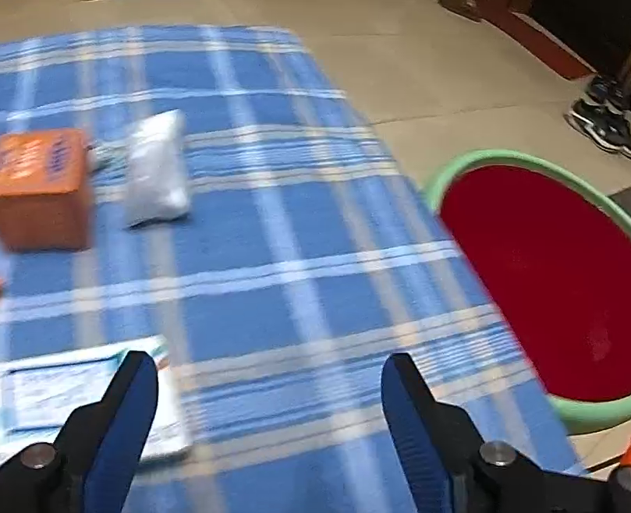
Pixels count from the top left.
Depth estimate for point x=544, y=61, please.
Close to 79.6 inches.
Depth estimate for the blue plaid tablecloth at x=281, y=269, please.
Close to 9.7 inches.
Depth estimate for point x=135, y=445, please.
Close to 3.8 inches.
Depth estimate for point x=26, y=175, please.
Close to 7.4 inches.
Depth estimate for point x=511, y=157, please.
Close to 15.4 inches.
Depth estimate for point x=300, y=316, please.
Close to 9.1 inches.
